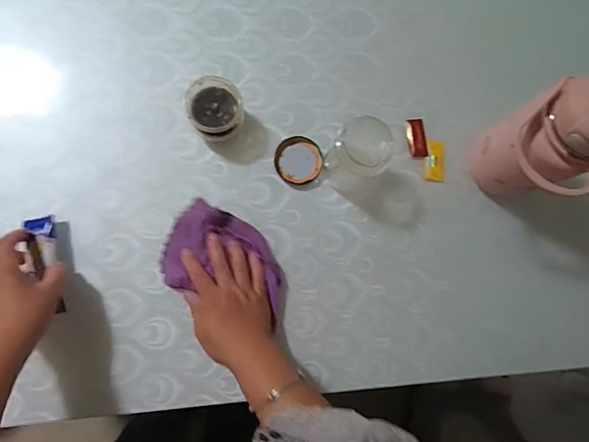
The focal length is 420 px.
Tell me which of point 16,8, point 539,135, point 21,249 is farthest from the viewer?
point 16,8

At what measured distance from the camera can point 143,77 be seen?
1.900ft

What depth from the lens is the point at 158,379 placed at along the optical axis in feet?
1.715

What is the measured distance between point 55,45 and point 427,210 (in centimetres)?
54.6

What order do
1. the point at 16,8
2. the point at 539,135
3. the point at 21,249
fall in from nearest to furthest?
1. the point at 539,135
2. the point at 21,249
3. the point at 16,8

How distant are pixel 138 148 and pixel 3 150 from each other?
16.7 centimetres

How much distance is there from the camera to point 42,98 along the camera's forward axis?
560mm

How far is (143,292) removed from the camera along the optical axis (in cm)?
53.1

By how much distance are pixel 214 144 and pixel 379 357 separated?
353 millimetres

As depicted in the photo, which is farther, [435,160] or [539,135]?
[435,160]

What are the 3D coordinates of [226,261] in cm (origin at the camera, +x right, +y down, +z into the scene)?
(-8.5, 5.1, 52.8)

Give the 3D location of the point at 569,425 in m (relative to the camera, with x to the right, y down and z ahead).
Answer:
(0.853, 0.634, 1.294)

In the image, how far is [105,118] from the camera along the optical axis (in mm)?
567

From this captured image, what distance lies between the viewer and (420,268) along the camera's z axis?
580 millimetres

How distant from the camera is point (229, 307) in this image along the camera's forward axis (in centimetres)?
48.8

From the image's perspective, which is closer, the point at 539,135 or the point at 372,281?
the point at 539,135

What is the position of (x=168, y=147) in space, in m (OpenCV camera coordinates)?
(-0.166, -0.096, 0.565)

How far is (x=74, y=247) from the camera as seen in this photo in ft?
1.761

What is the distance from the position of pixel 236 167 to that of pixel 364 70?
23.1cm

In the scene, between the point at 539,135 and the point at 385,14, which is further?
the point at 385,14

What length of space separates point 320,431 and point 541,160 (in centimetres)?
35.9

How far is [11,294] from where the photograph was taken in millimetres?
441

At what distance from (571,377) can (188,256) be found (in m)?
1.198
